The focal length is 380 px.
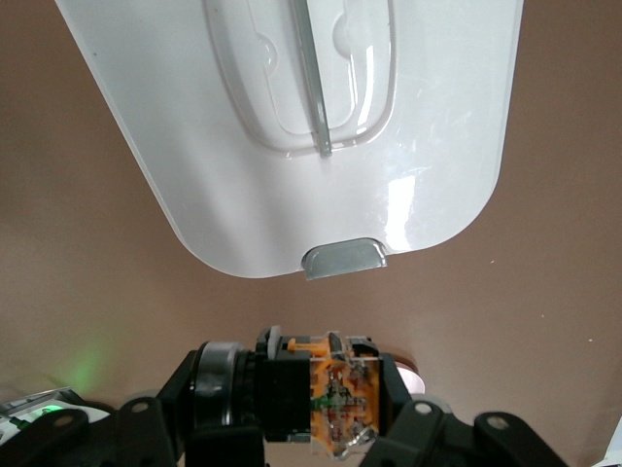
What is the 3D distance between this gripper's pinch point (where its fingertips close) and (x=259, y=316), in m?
0.383

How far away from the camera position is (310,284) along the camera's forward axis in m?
0.507

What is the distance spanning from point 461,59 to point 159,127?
0.575ft

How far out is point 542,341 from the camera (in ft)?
2.014

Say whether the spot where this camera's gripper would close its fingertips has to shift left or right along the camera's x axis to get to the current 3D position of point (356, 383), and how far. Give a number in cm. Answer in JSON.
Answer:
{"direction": "right", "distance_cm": 2.5}

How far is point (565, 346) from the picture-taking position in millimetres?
627

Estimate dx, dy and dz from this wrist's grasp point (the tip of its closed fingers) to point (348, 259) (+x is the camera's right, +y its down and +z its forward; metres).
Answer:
(0.036, -0.046, 0.118)

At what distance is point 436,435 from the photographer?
0.100 metres

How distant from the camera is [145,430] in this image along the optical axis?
9.7 cm

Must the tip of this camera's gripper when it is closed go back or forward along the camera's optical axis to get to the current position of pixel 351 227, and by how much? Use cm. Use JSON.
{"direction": "forward", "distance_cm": 10.6}

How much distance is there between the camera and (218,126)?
220 millimetres

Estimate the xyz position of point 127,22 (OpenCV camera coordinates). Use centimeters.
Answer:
(-9.4, -10.8, 18.8)

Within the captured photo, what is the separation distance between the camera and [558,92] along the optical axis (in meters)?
0.376

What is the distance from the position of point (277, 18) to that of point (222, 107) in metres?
0.055

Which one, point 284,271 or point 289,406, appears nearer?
point 289,406

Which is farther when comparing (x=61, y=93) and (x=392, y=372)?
(x=61, y=93)

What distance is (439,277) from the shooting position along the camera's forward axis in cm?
51.5

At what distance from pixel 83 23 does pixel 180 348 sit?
0.480 m

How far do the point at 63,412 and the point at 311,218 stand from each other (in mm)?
182

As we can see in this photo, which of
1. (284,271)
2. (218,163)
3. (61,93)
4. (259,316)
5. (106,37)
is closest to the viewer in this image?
(106,37)

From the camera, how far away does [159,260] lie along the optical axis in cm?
46.8

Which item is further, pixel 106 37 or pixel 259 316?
pixel 259 316

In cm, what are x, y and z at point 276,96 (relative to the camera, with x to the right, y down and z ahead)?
(-2.1, -8.0, 21.5)

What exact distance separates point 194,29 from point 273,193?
10.2 cm

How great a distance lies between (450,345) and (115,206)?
52.4cm

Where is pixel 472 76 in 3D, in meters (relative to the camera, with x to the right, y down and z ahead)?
(0.091, -0.092, 0.214)

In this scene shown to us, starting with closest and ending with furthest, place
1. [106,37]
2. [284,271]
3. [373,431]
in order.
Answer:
[373,431]
[106,37]
[284,271]
